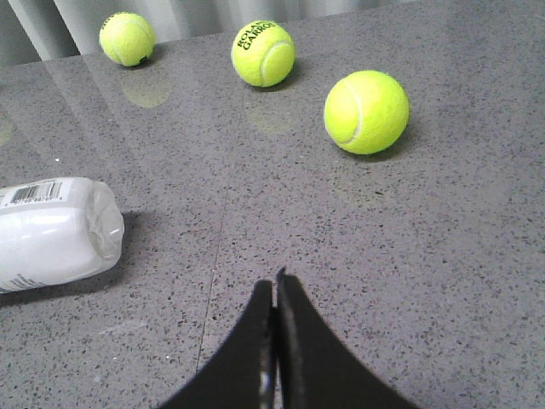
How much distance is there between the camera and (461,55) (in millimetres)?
448

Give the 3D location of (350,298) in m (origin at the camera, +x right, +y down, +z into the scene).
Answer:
(0.051, 0.065, 0.264)

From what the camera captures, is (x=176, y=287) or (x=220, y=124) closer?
(x=176, y=287)

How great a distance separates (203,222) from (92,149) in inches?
7.13

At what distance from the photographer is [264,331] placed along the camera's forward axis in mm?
85

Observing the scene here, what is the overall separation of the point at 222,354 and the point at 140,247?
0.264 m

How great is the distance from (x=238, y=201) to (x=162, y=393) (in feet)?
0.501

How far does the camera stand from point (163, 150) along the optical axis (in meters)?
0.414

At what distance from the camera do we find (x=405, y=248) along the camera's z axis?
0.284 m

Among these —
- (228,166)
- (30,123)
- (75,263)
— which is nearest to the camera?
(75,263)

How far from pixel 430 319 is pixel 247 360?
201 mm

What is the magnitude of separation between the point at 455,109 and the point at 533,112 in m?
0.062

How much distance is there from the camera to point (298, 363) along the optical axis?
0.244ft

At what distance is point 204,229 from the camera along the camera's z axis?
1.075 feet

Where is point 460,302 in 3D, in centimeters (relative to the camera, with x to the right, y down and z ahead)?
(11.2, 6.4, 25.0)

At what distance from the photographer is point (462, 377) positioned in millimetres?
221

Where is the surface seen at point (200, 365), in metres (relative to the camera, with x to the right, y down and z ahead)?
(-0.041, 0.100, 0.248)

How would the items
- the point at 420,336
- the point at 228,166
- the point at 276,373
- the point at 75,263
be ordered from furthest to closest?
1. the point at 228,166
2. the point at 75,263
3. the point at 420,336
4. the point at 276,373

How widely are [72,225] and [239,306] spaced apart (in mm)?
118

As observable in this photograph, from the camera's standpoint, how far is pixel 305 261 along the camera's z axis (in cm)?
29.0

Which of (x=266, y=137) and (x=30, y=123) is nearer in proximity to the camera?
(x=266, y=137)

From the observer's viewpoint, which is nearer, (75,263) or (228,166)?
(75,263)

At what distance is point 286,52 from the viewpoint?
440 millimetres
